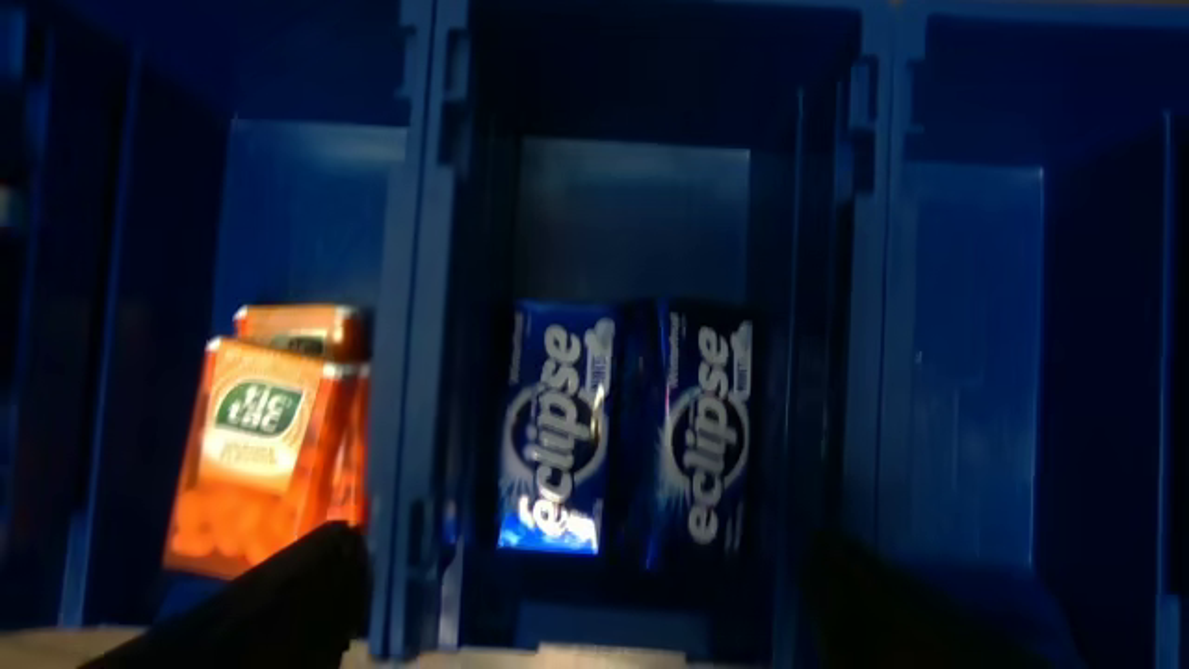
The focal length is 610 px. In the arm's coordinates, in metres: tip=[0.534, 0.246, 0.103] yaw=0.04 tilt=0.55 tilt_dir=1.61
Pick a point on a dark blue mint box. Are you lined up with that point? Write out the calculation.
Dark blue mint box: pixel (554, 435)
Where the gripper would land: (593, 457)
Gap right in the picture ≈ -0.012 m
Gap up in the picture ≈ 0.006 m
Picture right, in the arm's axes = (cos(yaw), sin(yaw)) = (cos(0.04), sin(0.04)) = (0.999, 0.040)
Picture up, in the arm's axes = (-sin(yaw), cos(yaw)) = (-0.040, 0.999)
Move = gap right × picture right + gap up × picture up = -0.012 × (0.999, 0.040) + 0.006 × (-0.040, 0.999) = (-0.012, 0.006) m
Target = tip + move = (0.534, 0.246) + (-0.012, 0.006) = (0.522, 0.252) m
Length of the move = √((-0.012)² + 0.006²) = 0.013 m
Lined up (within 0.02 m)? 0.013 < 0.02, so yes
